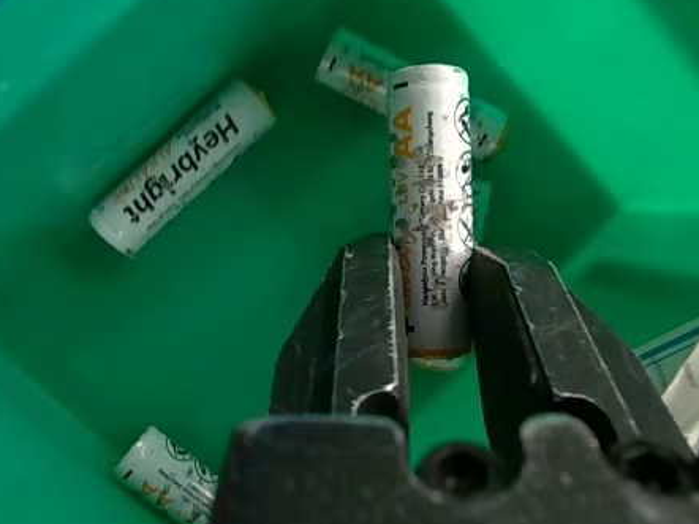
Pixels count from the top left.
Operator: I'm curious how long the battery at pixel (231, 121) is.
1) 109 millimeters
2) 226 millimeters
3) 52 millimeters
4) 25 millimeters
Robot: 3)
Operator: What's the depth to the battery at pixel (231, 121)?
1) 232 millimeters
2) 156 millimeters
3) 345 millimeters
4) 105 millimeters
Robot: 2)
Operator: Determine the physical width of the battery at pixel (231, 121). In mm, please.
Robot: 14 millimeters
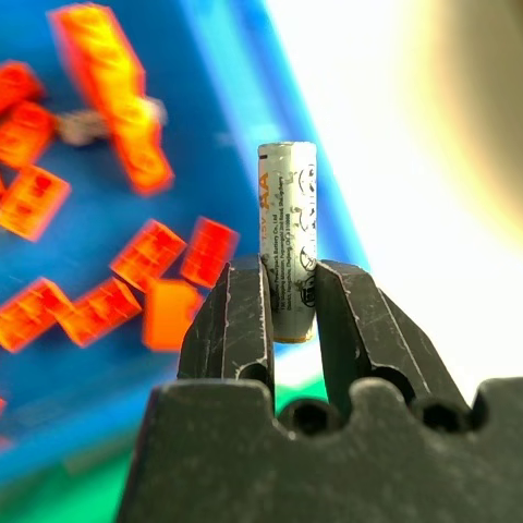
Operator: I'm curious how long the orange brick at pixel (27, 207) is.
1) 32 millimeters
2) 58 millimeters
Robot: 1)
Operator: What's the depth to the battery?
1) 639 millimeters
2) 99 millimeters
3) 185 millimeters
4) 344 millimeters
Robot: 2)
Operator: Determine the physical width of the orange brick at pixel (27, 207). In mm, please.
Robot: 23 millimeters
